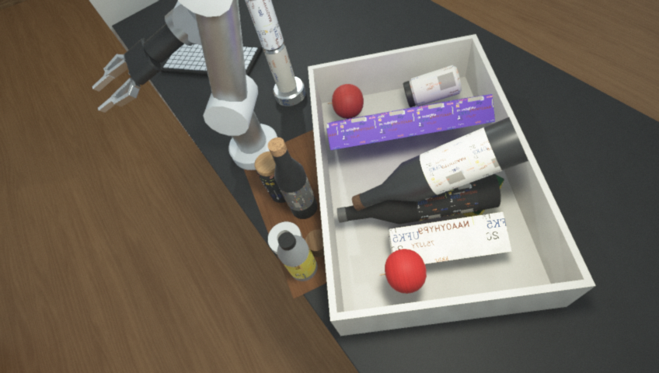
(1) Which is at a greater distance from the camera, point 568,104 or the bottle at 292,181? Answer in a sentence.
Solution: Point 568,104 is more distant.
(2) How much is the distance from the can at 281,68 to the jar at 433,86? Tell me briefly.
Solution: Around 14.4in.
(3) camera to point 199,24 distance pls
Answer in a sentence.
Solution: It's 24.8in away.
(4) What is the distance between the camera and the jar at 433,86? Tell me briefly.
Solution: 33.4in, roughly.
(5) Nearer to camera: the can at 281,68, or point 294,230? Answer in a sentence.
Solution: It's point 294,230.
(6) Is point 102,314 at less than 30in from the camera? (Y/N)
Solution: N
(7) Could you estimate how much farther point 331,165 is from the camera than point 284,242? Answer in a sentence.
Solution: My estimate is 9.5in.
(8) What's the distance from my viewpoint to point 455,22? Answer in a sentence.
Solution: The camera is 43.4in from point 455,22.
